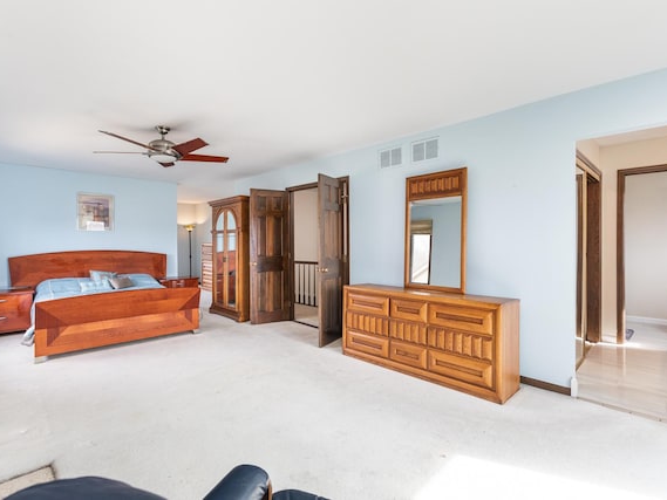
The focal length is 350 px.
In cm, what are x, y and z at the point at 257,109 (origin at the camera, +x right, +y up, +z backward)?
(-74, 136, -338)

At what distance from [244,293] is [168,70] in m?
3.94

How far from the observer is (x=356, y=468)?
6.62 feet

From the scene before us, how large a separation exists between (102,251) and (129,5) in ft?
17.7

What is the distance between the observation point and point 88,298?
3.99 m

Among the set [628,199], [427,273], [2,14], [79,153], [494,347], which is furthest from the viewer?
[628,199]

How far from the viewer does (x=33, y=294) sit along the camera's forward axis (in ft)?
16.7

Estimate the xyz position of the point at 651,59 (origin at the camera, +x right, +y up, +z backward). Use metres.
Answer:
(2.24, 1.35, -2.51)

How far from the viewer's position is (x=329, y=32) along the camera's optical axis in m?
2.15

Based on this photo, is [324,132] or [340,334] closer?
[324,132]

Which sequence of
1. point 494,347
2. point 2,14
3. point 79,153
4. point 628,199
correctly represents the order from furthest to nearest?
point 628,199
point 79,153
point 494,347
point 2,14

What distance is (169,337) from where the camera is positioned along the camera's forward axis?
480cm

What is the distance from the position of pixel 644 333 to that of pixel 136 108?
273 inches

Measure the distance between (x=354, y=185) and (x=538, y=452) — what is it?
3.52 metres

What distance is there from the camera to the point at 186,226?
10.9 meters

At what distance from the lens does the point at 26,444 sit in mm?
2239

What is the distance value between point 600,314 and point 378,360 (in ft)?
10.1

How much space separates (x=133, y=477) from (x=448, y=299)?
265cm

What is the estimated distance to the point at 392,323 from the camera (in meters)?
3.66

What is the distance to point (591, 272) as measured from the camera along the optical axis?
4549 millimetres

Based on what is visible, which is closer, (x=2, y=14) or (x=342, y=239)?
(x=2, y=14)

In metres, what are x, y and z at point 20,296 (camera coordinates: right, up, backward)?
(-4.44, -0.66, -4.88)

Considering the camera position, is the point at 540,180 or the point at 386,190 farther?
the point at 386,190
